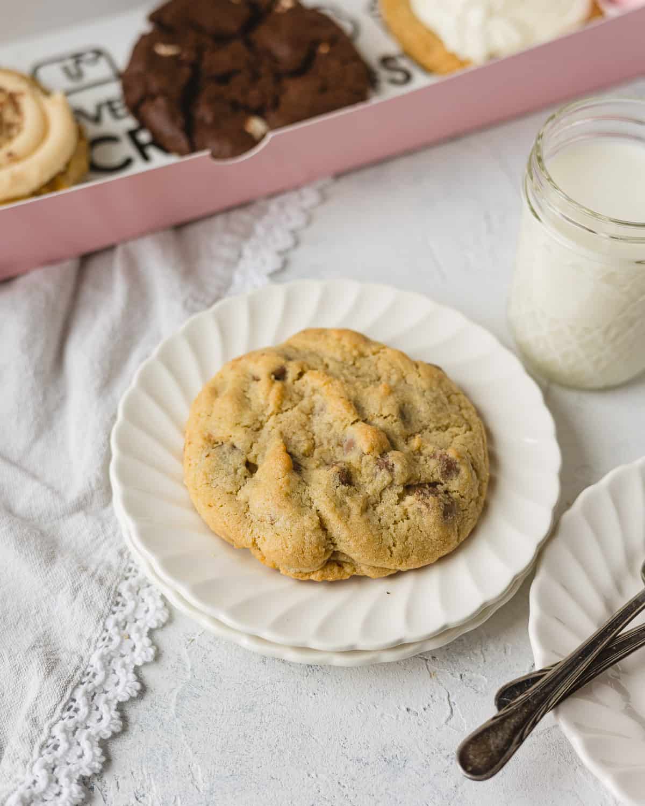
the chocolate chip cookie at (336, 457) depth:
43.3 cm
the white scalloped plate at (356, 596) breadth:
16.2 cm
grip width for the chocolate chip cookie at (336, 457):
10.8 cm
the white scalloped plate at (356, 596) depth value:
42.0 cm
